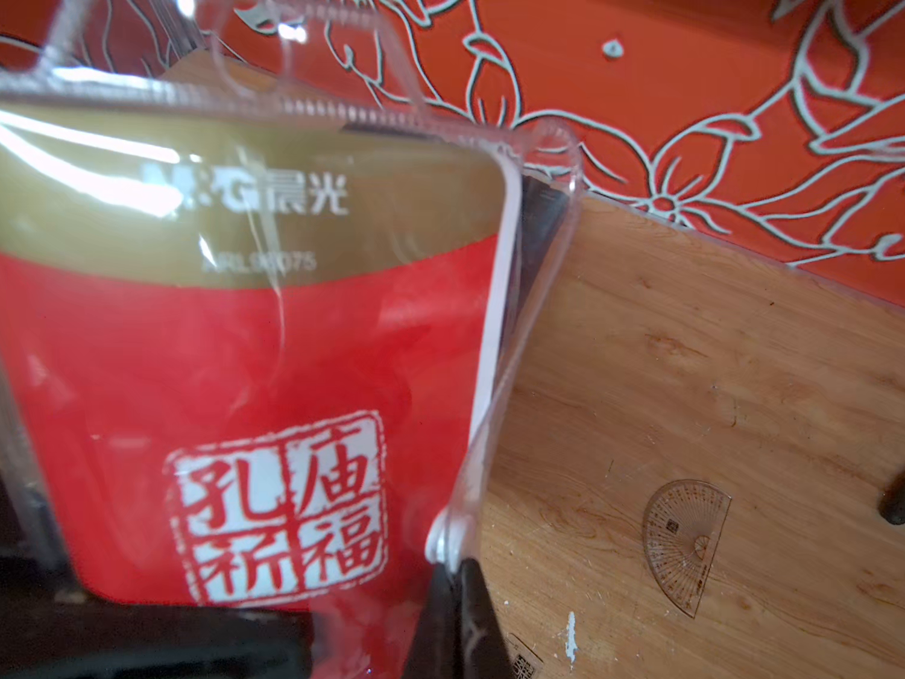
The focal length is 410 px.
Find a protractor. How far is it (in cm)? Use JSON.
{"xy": [685, 516], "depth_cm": 33.3}
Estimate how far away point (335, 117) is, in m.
0.06
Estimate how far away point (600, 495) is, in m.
0.34
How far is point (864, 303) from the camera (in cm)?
44.0
